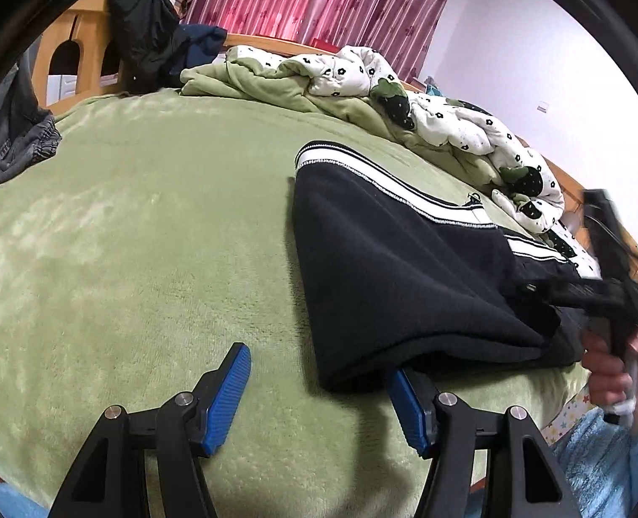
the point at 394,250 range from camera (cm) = 16.9
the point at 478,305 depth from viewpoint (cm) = 12.4
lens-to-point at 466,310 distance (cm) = 11.7
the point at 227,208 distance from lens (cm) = 19.7
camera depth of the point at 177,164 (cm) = 23.7
